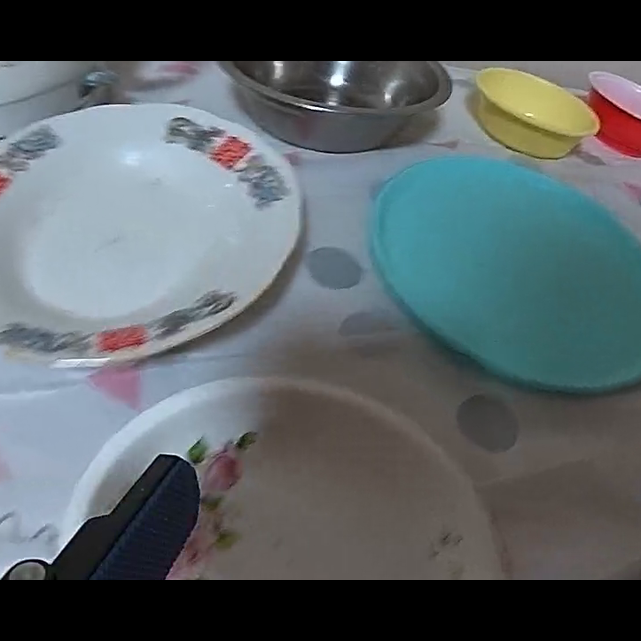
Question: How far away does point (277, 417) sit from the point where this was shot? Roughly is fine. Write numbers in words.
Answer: two hundred seventeen millimetres

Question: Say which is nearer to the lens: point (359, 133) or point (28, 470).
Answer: point (28, 470)

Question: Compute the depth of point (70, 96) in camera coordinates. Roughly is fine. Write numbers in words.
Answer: three hundred thirty-one millimetres

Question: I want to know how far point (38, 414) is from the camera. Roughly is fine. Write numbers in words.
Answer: one hundred ninety-eight millimetres

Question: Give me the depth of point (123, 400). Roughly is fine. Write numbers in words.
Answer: two hundred ten millimetres

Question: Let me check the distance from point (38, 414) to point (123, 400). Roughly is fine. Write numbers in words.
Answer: thirty-eight millimetres

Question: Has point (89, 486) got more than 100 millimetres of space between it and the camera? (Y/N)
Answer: Y

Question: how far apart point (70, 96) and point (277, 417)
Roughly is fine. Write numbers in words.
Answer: two hundred seventy-seven millimetres

